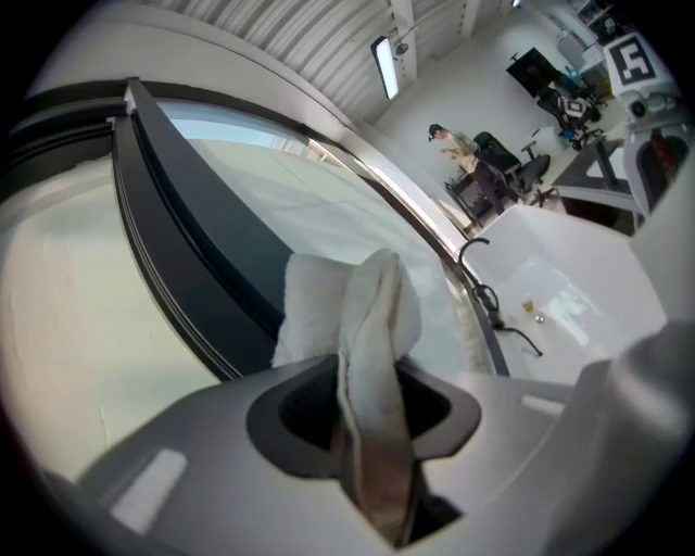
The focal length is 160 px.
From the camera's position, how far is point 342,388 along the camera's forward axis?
87mm

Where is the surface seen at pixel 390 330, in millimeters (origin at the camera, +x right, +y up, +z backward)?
(23, -34, -97)

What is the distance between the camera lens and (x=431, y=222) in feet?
7.24

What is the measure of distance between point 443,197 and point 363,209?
2.45m

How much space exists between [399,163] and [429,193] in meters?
0.73

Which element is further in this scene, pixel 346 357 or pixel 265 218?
pixel 265 218

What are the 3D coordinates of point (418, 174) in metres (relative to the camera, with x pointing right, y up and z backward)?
(1.099, 1.716, -2.401)

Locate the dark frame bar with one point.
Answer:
(191, 272)

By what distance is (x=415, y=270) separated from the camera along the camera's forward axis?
2.251 feet

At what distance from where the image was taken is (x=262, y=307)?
10.0 cm

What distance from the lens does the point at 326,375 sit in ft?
0.27

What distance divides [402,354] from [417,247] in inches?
40.52

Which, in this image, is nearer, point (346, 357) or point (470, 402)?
point (470, 402)

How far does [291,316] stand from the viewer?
4.04 inches

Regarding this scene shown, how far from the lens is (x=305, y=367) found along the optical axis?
8.1 cm

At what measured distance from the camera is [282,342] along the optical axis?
102 millimetres

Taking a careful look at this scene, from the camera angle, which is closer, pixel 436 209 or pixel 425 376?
pixel 425 376

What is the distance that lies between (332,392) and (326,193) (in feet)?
2.04

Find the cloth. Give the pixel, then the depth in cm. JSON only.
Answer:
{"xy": [364, 316], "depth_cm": 9.7}
